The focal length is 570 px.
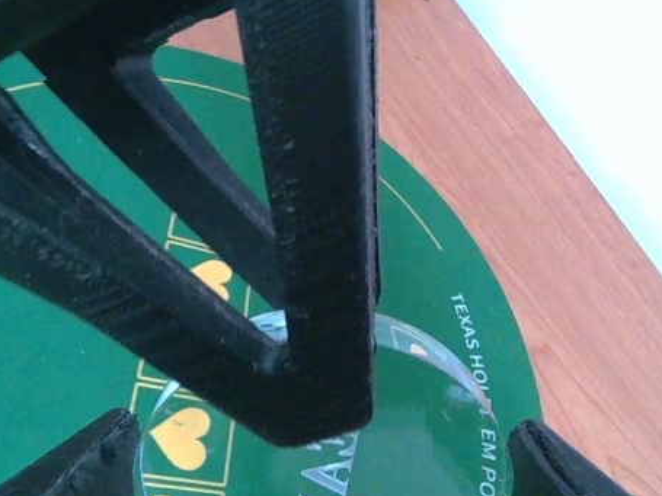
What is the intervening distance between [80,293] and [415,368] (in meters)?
0.047

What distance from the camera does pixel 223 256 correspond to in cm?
10.7

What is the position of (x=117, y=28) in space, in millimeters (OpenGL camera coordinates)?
(-36, 36, -93)

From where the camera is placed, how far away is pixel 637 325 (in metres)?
0.490

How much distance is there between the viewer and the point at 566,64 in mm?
579

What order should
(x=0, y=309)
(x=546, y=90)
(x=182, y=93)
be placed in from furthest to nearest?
(x=546, y=90), (x=182, y=93), (x=0, y=309)

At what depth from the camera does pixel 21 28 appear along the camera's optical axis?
0.173ft

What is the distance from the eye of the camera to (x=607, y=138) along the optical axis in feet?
1.851

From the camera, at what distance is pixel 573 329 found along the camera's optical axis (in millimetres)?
456

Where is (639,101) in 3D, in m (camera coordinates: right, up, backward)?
(0.287, 0.137, -0.532)

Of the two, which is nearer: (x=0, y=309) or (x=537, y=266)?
(x=0, y=309)

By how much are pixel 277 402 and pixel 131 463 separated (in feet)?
0.086

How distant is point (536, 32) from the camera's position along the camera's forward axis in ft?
1.955

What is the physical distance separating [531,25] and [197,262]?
0.455m

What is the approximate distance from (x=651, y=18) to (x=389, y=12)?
23.9 centimetres

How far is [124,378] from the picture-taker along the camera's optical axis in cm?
29.7

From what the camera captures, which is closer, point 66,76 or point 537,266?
point 66,76

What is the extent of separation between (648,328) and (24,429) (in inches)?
18.80

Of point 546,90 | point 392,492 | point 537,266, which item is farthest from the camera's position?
point 546,90

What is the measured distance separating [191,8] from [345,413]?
0.221 ft

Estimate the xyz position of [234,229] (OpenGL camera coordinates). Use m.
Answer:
(-0.018, 0.003, -0.104)

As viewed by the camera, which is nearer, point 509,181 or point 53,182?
point 53,182

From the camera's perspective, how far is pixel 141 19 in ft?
0.302
